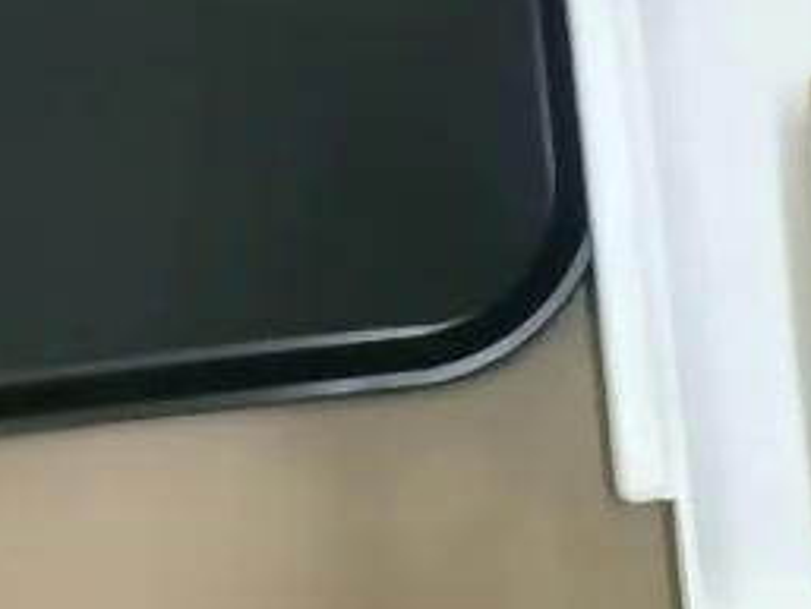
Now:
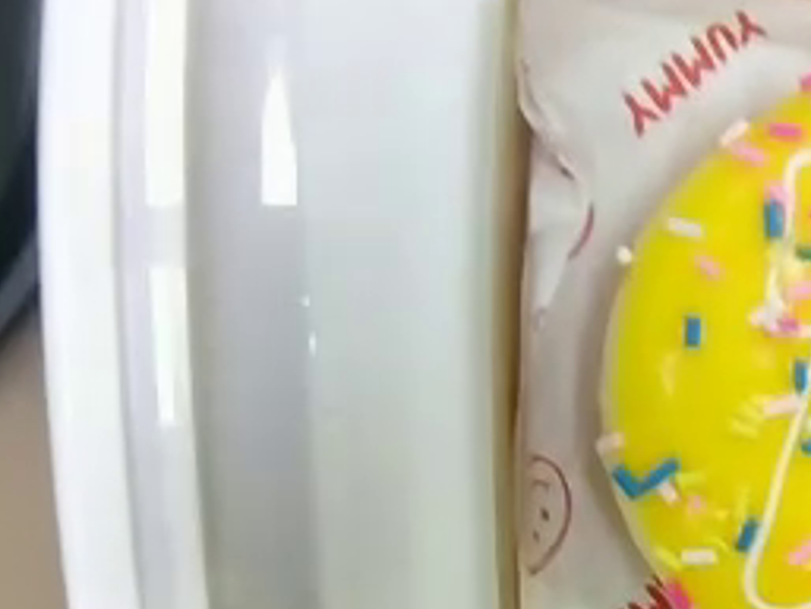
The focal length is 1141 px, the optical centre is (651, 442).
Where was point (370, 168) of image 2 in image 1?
[736, 216]
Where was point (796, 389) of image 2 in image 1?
out of view
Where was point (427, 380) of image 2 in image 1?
[774, 324]
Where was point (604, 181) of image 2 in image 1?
out of view
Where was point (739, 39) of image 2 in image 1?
out of view
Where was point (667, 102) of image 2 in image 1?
out of view
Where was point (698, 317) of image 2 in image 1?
out of view
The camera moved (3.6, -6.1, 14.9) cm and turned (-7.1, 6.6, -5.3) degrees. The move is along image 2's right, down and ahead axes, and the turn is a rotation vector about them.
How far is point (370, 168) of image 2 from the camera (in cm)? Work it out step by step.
Same point in image 1: (736, 216)
Lens distortion: too large to triangulate
Depth by eye ~ 15.8 cm
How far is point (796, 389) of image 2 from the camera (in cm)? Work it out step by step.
Same point in image 1: out of view, so can't triangulate
Depth by eye ~ 14.4 cm
